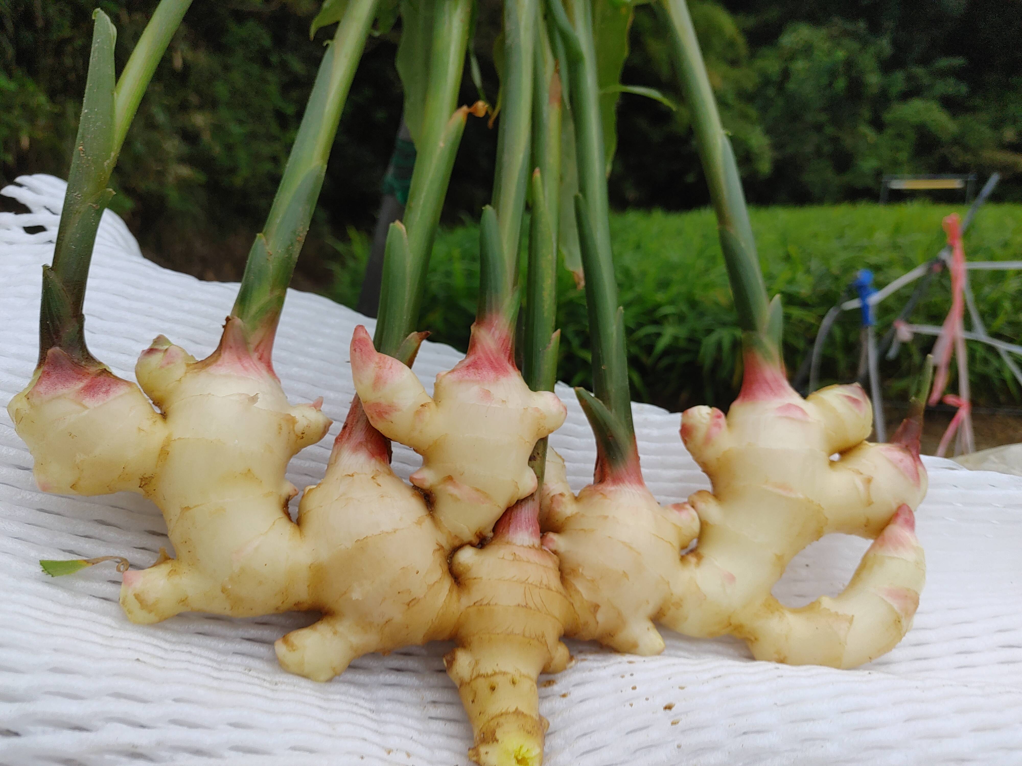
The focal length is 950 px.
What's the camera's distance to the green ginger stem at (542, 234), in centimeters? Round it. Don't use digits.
thirty-three centimetres
